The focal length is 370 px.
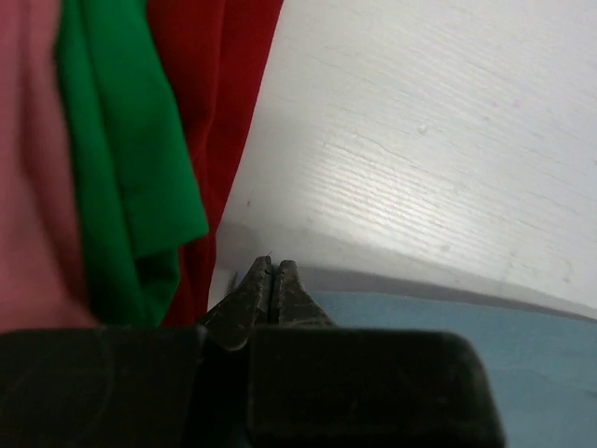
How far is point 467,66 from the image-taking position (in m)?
0.180

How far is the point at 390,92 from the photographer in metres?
0.182

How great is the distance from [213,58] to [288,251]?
98mm

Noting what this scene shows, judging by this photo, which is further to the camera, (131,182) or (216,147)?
(216,147)

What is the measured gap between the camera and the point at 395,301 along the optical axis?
0.192 metres

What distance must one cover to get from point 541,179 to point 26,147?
0.219 m

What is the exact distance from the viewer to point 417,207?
0.620 ft

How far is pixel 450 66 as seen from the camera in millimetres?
180

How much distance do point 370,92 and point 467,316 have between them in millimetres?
127

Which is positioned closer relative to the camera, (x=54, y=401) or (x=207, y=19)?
(x=54, y=401)

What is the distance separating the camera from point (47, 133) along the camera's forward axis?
9.4 centimetres

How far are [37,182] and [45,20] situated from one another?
42mm

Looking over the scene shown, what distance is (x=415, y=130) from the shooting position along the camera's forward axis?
0.184 metres

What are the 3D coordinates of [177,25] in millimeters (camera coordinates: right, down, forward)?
(-39, -69, 125)

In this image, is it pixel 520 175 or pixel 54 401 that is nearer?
pixel 54 401

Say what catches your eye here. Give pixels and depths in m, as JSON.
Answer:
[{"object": "green tee", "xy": [122, 159], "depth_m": 0.111}]

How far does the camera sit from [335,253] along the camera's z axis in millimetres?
191

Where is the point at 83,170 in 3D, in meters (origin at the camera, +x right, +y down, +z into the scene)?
(-0.058, -0.016, 0.101)
